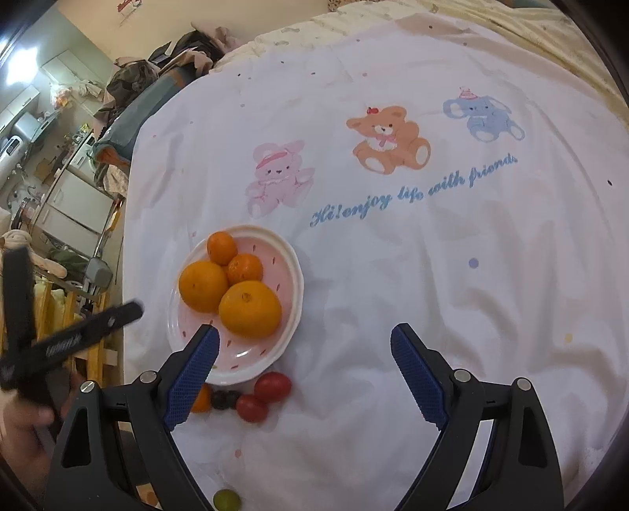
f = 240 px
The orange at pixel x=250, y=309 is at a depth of 21.8 centimetres.
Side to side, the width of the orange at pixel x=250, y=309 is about 6.0 centimetres.
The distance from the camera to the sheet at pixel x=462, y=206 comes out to 20.8 centimetres.
